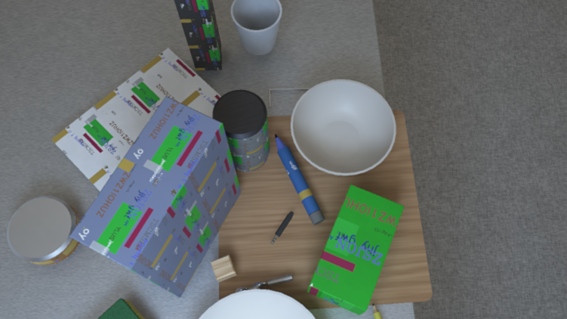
From where the picture was taken, the spot at pixel 129,116 is about 73.1 centimetres away.
Looking through the camera, the can at 244,128 is about 60.4 centimetres away.
Relative to the camera, the spot at pixel 95,110 sits at a depth of 73.4 centimetres.
The marker at 299,182 is at a depth of 68.9 centimetres.
The box at 197,17 lies at roughly 65.5 centimetres from the camera.
From the lens, the spot at pixel 339,300 is about 59.8 centimetres away.
Depth-wise, the spot at pixel 389,78 exceeds the spot at pixel 303,317 by 108.8 centimetres.
The distance from the spot at pixel 339,300 to the can at 244,128 is 23.3 centimetres.
